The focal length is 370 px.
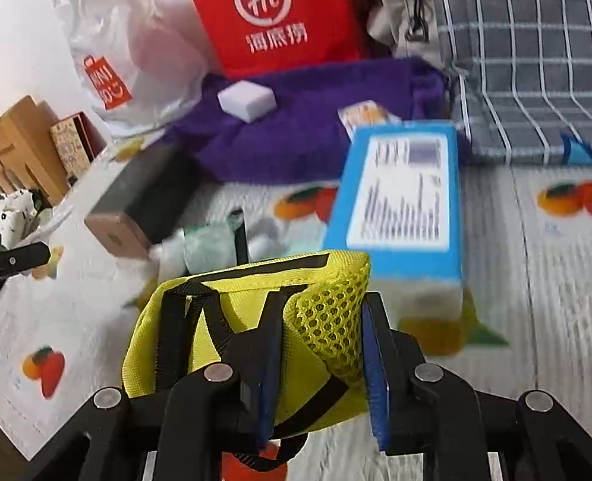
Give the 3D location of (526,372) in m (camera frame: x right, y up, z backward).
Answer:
(0.143, -0.087, -0.188)

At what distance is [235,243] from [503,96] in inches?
13.60

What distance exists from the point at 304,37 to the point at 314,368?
0.486 m

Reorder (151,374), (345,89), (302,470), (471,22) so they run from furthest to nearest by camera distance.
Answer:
(345,89)
(471,22)
(302,470)
(151,374)

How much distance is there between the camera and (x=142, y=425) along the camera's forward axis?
67mm

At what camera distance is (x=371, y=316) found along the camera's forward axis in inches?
3.95

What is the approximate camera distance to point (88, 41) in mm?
445

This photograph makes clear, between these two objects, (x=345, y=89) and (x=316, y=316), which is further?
(x=345, y=89)

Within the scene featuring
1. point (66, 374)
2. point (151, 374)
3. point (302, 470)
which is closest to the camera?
point (151, 374)

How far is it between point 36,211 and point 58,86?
1.702 feet

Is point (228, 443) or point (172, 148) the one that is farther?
point (172, 148)

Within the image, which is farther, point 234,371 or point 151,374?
point 151,374

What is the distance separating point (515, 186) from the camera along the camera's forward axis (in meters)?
0.285

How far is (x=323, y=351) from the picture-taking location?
10.3 centimetres

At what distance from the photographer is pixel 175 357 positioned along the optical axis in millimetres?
134

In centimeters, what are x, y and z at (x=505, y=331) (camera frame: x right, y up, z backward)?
(13.8, -6.4, -21.1)

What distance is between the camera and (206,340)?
0.134 meters

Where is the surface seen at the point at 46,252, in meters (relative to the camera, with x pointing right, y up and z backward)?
(-0.205, -0.015, -0.249)

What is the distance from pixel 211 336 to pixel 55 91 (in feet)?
3.474

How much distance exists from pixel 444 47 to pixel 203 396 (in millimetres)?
422

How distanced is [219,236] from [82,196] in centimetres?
37.6

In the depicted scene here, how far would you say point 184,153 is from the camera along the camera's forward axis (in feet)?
1.322

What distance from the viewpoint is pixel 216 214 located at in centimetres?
38.8
